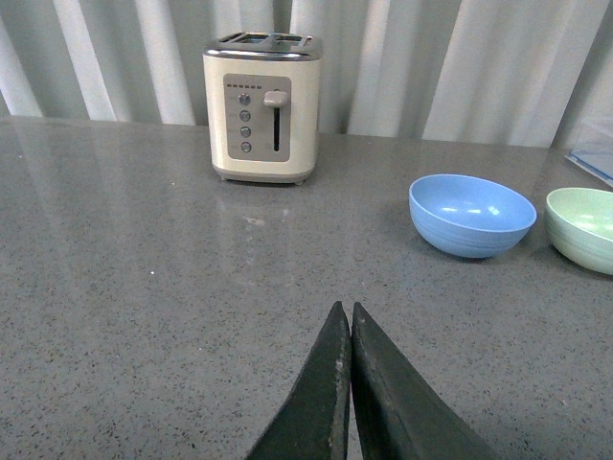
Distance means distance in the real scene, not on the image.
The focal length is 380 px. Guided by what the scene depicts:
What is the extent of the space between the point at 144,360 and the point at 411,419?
0.881 feet

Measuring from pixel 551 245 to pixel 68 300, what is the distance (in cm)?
51.1

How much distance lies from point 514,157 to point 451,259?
420 millimetres

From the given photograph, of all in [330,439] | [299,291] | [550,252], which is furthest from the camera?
[550,252]

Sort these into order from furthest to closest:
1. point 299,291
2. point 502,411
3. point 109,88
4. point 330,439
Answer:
point 109,88 > point 299,291 > point 502,411 > point 330,439

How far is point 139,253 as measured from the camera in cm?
39.9

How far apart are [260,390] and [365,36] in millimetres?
636

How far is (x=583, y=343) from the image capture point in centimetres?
31.8

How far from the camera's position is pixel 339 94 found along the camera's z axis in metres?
0.761

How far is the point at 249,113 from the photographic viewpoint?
19.02 inches

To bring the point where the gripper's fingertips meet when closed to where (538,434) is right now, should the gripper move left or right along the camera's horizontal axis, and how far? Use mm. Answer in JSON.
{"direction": "right", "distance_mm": 144}

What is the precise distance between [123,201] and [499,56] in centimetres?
69.2

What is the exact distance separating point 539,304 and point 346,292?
0.601 ft

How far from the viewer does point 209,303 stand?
34.0cm

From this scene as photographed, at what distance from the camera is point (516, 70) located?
2.332ft

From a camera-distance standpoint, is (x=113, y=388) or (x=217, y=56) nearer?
(x=113, y=388)

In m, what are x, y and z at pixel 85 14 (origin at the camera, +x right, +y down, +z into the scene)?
(-0.391, -0.392, 0.672)

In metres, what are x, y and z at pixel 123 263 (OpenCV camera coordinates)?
(-0.185, 0.028, 0.385)

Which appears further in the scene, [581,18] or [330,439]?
[581,18]

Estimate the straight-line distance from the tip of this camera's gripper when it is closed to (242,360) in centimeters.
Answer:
20.8

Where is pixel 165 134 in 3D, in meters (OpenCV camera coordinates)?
(-0.274, -0.196, 0.739)

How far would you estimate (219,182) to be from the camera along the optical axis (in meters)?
0.560

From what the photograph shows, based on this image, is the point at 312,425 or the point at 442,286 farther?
the point at 442,286

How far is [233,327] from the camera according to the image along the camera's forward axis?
1.040 ft

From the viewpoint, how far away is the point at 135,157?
0.632 meters

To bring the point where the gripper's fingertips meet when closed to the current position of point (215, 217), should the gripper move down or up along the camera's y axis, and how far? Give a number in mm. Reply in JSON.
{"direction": "up", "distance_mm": 44}

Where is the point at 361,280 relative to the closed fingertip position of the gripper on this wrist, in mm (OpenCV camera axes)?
(46, 22, 275)
